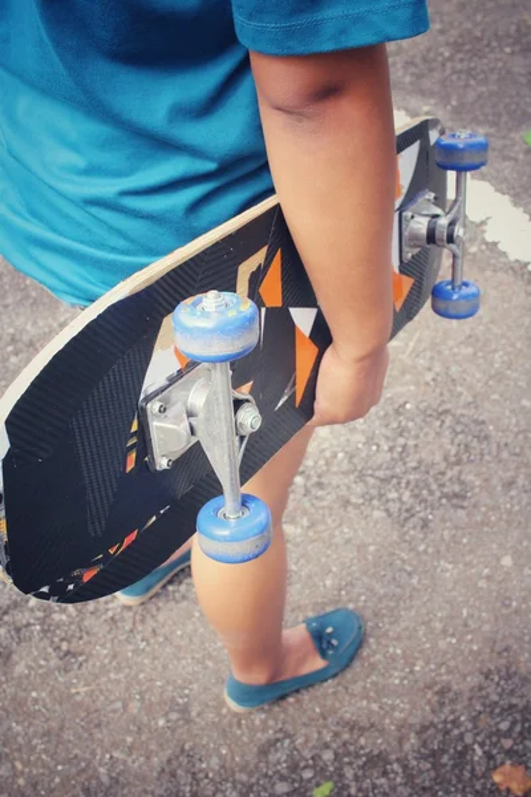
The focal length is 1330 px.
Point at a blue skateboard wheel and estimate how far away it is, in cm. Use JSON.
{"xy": [215, 327], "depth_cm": 81.7}
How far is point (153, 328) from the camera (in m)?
0.96
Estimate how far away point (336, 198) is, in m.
0.91
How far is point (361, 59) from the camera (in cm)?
85.9
